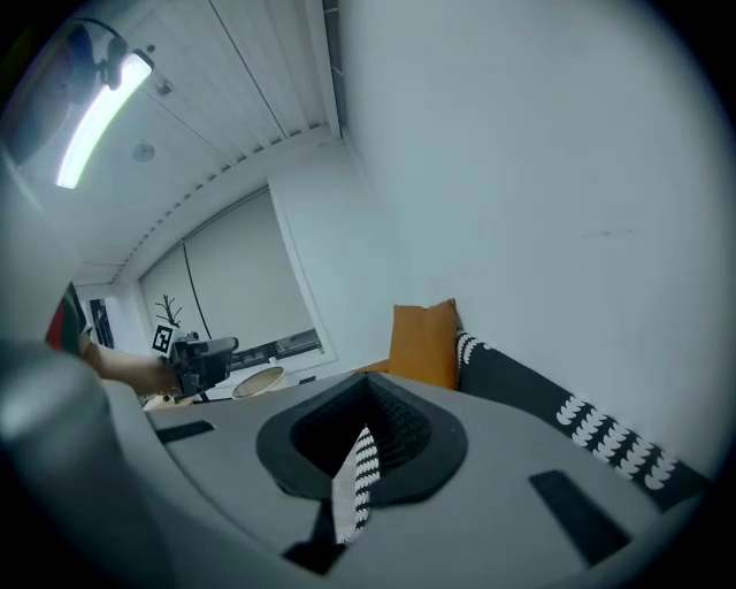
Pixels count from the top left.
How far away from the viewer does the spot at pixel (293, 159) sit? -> 151.9 cm
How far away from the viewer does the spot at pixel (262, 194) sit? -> 168.9 cm
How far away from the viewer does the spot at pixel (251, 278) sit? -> 179.8 cm
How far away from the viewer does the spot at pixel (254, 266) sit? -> 178.0 cm
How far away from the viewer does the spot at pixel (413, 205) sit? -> 85.6 cm
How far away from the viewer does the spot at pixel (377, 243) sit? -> 164.2 cm
